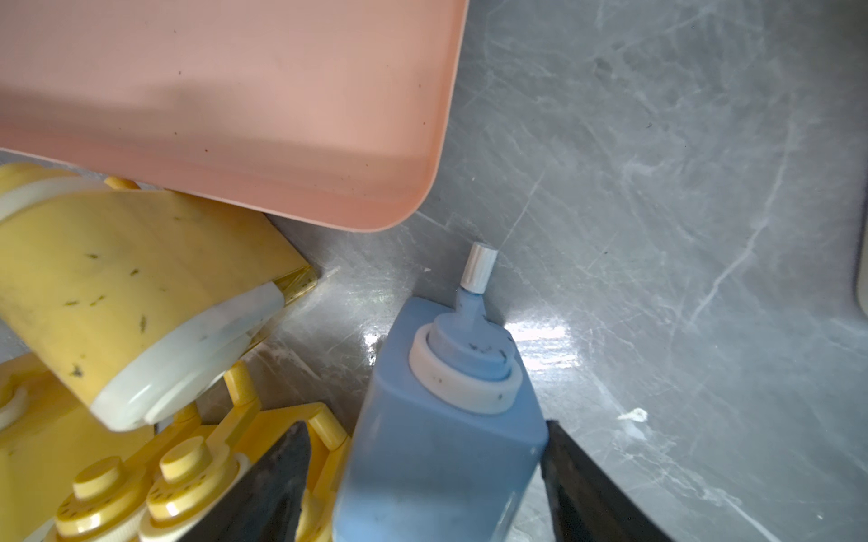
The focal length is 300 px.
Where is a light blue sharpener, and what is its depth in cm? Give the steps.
Position in the image: (441, 459)
Edges: (370, 381), (548, 435)
Apparent size = √((548 - 370)² + (435 - 381)²) = 186 px
True size ≈ 5.1 cm
Depth = focal length × true size / apparent size = 300 × 5.1 / 186 = 8.2 cm
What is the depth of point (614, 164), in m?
0.14
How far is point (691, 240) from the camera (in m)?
0.14
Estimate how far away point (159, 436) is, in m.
0.15
